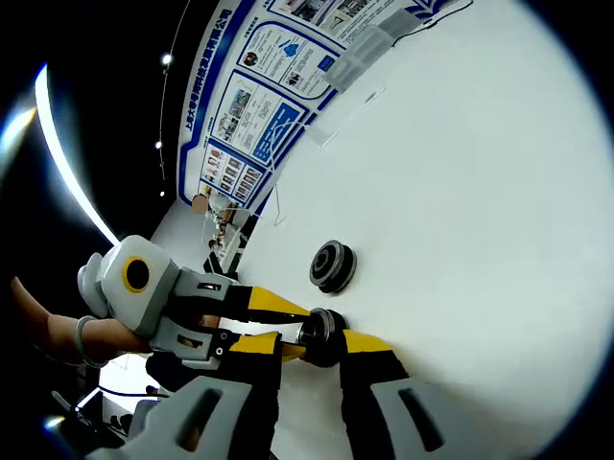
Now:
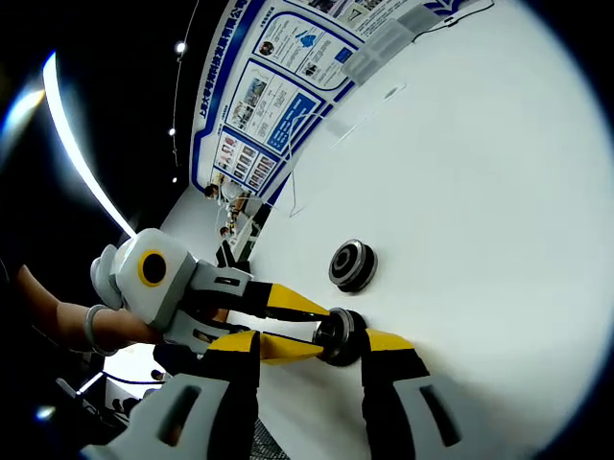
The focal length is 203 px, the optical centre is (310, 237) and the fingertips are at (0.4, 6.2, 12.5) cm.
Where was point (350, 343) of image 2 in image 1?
[330, 344]
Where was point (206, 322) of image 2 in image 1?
[191, 328]
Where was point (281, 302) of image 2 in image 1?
[261, 304]
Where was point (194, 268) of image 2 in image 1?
[177, 275]
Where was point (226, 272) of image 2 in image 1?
[209, 278]
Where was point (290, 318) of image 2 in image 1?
[272, 321]
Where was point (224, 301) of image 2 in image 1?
[206, 306]
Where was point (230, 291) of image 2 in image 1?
[212, 296]
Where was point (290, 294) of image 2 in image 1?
[270, 296]
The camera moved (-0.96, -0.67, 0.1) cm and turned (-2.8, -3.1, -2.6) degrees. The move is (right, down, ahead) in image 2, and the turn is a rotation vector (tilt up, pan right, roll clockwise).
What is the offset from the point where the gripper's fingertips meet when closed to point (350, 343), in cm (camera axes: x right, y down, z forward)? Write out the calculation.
Match in image 1: (330, 344)
Lens distortion: too large to triangulate
Estimated depth ≈ 11.5 cm
Right of the camera ≈ 2.5 cm
Down from the camera ≈ 6.8 cm
Offset = (right, down, depth) - fingertips = (2.5, 6.8, 11.5) - (0.4, 6.2, 12.5) = (2.1, 0.6, -1.0) cm
Is that point where the fingertips would close? maybe
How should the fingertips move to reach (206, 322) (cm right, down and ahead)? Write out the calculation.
Match in image 1: (191, 328)
Lens distortion: too large to triangulate
Estimated depth ≈ 13.8 cm
Right of the camera ≈ -8.4 cm
Down from the camera ≈ 6.9 cm
Offset = (right, down, depth) - fingertips = (-8.4, 6.9, 13.8) - (0.4, 6.2, 12.5) = (-8.8, 0.7, 1.3) cm
Is that point where the fingertips would close? no
